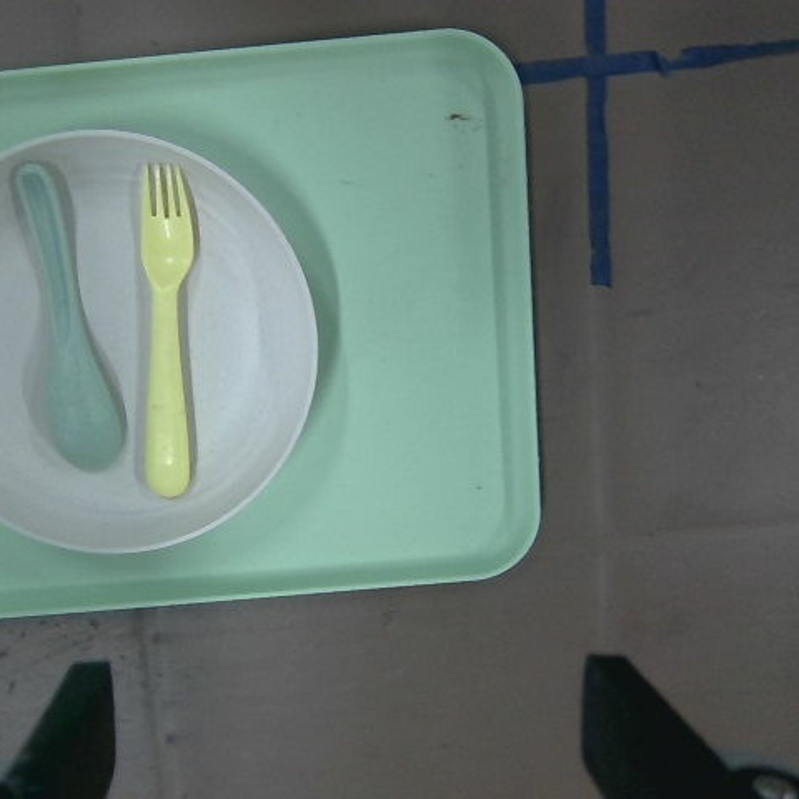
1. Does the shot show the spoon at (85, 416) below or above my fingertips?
The spoon at (85, 416) appears above the fingertips in the shot.
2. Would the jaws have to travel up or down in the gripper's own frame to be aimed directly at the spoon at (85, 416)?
The gripper should go up.
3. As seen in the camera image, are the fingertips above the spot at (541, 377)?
No.
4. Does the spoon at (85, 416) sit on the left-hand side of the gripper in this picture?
yes
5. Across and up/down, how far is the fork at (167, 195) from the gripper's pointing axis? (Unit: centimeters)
You'd move 7.0 centimeters left and 13.3 centimeters up.
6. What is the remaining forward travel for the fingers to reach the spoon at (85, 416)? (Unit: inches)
Roughly 8.9 inches ahead of the tips.
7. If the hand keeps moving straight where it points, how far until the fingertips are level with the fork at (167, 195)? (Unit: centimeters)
Something like 21.7 centimeters.
